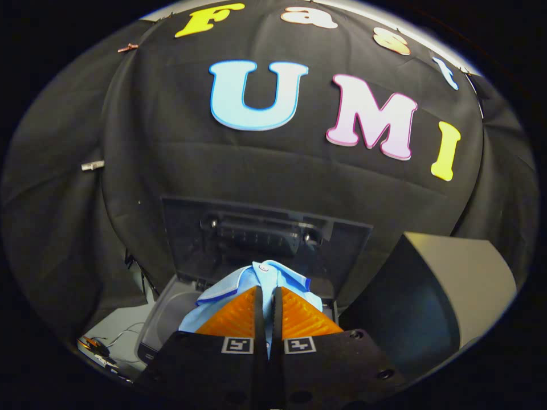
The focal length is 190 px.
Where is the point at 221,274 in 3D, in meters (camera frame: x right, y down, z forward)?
(-0.104, 0.160, 0.341)

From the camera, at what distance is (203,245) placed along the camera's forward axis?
0.318 m

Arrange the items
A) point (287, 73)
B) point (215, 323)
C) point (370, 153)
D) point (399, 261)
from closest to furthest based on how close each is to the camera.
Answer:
point (215, 323) < point (399, 261) < point (287, 73) < point (370, 153)

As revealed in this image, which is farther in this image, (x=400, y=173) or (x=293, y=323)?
(x=400, y=173)

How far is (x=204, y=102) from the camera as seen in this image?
1.652ft

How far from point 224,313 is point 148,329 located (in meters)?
0.315

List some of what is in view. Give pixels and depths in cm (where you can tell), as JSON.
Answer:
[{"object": "grey top-loading washing machine", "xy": [159, 319], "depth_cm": 24.8}, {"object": "beige boxy panel", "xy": [450, 285]}, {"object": "dark translucent washing machine lid", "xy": [267, 239], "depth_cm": 29.2}]

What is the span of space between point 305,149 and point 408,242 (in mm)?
452

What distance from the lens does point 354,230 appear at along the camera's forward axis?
288 millimetres

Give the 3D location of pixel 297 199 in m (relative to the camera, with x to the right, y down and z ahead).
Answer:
(0.084, -0.025, 0.656)

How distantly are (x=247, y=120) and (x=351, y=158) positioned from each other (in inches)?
14.94

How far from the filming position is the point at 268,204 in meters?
0.665

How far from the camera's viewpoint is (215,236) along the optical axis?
1.004ft

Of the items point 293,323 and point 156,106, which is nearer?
point 293,323

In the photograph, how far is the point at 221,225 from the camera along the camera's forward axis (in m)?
0.295

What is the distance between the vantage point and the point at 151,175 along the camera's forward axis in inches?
24.36

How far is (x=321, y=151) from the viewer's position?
0.587 meters

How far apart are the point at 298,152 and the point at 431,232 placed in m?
0.823
